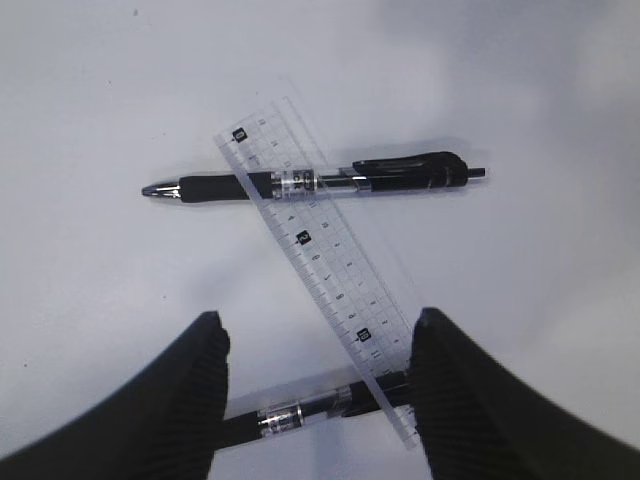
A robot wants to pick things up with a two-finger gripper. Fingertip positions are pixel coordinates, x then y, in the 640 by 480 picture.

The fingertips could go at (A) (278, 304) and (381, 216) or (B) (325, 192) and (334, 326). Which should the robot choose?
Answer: A

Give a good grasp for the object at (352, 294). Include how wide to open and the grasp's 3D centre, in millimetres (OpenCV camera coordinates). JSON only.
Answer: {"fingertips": [[270, 283], [412, 273]], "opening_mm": 65, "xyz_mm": [9, 26, 222]}

